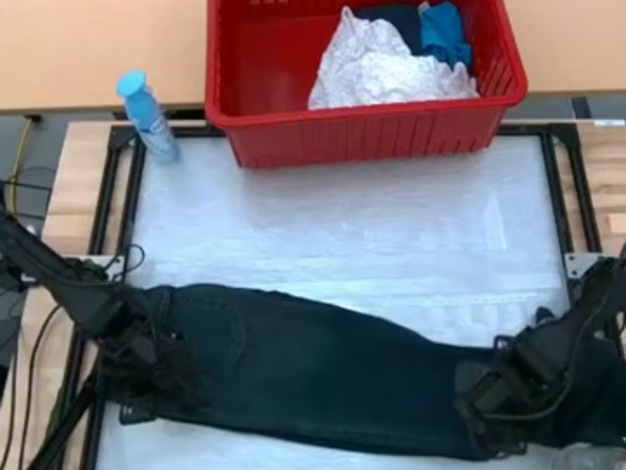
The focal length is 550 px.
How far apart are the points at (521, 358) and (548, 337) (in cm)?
4.4
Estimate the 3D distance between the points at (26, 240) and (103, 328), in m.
0.153
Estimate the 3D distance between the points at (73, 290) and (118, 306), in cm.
6.2
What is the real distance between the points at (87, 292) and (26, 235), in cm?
10.7
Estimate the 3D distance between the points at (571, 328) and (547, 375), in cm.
6.5
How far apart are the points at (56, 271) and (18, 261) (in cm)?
4.7
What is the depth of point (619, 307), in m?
0.654
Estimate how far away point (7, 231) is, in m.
0.699
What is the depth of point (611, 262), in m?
0.890
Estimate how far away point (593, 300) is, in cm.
66.8
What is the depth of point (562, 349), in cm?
67.7
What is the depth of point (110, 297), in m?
0.758
